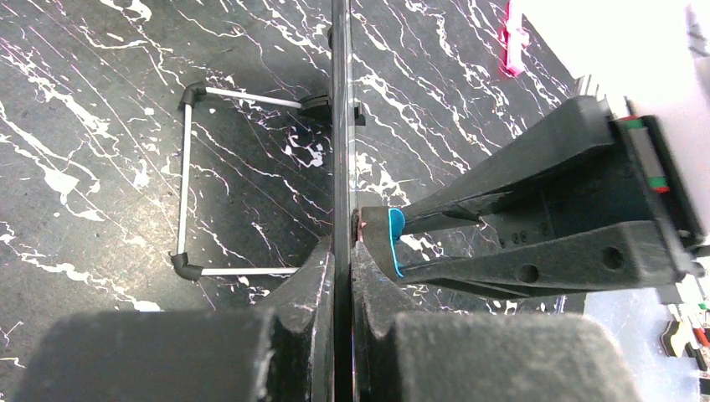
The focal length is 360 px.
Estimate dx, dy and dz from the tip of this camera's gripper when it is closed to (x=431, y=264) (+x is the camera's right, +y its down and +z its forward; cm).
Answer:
(4.3, 1.1, 2.9)

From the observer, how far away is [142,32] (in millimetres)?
294

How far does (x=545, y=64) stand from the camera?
2.124ft

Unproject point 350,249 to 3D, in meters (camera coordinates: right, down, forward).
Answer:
(0.001, 0.015, 0.123)

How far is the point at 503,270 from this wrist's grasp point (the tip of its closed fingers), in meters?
0.070

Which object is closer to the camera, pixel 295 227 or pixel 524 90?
pixel 295 227

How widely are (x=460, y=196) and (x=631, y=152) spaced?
0.068 metres

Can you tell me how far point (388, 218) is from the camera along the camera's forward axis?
169 mm

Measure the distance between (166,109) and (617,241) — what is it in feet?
1.001

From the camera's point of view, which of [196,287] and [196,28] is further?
[196,28]

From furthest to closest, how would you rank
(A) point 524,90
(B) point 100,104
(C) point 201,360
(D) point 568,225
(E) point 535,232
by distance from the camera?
1. (A) point 524,90
2. (B) point 100,104
3. (E) point 535,232
4. (D) point 568,225
5. (C) point 201,360

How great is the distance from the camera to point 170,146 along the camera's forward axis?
285 mm

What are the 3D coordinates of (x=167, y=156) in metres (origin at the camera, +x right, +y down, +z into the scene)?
(-0.142, -0.038, 0.282)

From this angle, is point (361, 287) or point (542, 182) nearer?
point (361, 287)

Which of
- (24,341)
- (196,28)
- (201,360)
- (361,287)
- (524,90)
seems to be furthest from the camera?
(524,90)

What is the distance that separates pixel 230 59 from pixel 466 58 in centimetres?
35.0

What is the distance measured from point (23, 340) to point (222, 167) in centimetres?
16.9

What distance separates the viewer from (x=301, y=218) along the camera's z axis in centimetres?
33.0

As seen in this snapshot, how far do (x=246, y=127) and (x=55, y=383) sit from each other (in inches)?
12.23

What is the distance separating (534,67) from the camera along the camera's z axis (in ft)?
2.040

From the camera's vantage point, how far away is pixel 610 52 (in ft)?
2.203

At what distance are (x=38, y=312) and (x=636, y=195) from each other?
1.044ft

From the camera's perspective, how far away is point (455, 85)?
1.618 feet

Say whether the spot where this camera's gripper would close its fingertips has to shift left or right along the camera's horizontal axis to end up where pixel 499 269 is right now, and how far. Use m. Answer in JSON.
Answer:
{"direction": "right", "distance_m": 0.068}

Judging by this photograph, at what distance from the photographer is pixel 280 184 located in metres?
0.327

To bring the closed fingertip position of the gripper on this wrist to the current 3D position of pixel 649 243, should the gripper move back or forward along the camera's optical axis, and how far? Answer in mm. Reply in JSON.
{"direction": "back", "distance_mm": 30}

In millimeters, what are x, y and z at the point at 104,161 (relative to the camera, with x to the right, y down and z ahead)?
(-176, -31, 259)
